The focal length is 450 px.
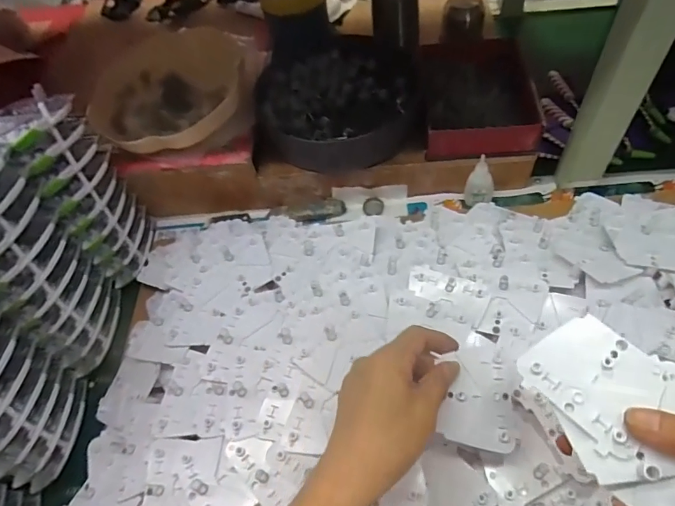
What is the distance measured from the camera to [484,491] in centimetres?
35.3

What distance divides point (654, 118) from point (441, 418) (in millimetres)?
522

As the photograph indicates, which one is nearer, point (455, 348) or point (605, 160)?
point (455, 348)

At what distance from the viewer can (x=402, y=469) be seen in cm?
28.8

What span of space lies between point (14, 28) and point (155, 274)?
52.5 cm

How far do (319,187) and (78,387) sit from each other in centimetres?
34.8

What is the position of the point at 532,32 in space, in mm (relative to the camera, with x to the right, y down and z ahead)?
(341, -385, 756)

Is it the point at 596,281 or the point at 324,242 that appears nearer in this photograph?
the point at 596,281

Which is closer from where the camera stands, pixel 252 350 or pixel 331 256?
pixel 252 350

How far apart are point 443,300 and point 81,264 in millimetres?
382

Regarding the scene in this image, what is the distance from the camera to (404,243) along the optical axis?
0.505 meters

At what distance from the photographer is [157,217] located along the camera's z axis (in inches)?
24.36

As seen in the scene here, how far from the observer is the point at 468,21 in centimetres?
62.6

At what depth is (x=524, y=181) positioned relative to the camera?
0.571 meters

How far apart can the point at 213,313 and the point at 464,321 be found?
10.13 inches

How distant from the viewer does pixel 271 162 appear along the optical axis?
1.855 feet

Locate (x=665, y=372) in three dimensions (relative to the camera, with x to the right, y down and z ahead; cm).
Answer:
(21.1, 7.7, 27.2)

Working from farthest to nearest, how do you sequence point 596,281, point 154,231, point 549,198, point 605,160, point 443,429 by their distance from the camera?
point 154,231, point 549,198, point 605,160, point 596,281, point 443,429

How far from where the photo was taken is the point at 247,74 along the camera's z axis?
58.5 cm

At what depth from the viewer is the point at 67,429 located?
18.31 inches

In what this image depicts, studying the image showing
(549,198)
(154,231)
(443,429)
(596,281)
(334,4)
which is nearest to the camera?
(443,429)

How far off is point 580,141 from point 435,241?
0.200m

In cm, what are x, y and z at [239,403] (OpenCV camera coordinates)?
(-8.9, 13.8, 41.6)
